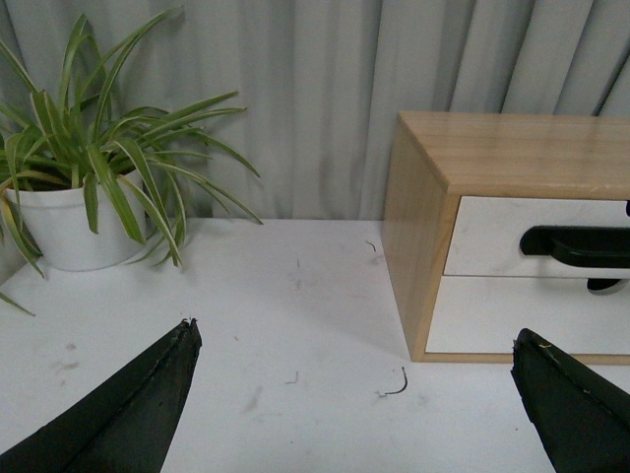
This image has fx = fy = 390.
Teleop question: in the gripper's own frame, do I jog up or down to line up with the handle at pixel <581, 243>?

down

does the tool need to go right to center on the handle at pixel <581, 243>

yes

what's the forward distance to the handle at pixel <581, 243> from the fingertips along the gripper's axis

207 millimeters

